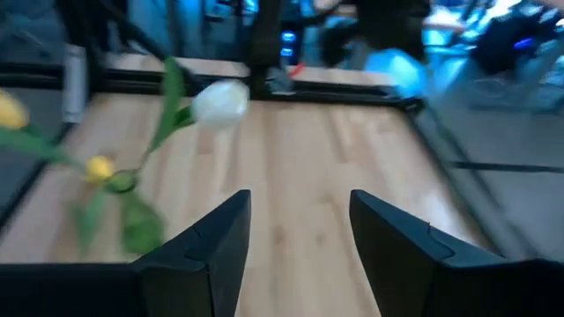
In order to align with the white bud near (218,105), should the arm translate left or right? left
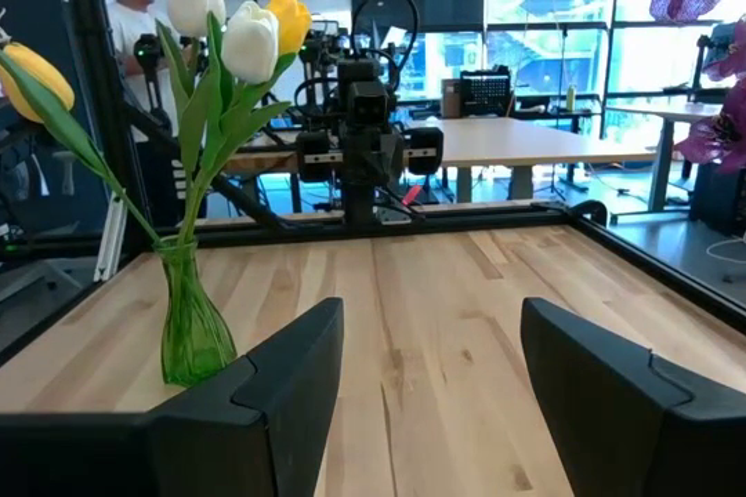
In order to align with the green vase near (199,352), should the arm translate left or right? left
